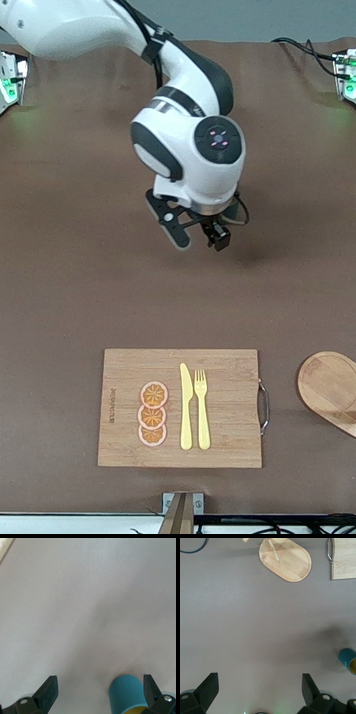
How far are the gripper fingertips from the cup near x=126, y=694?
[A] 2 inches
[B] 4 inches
[B] 4 inches

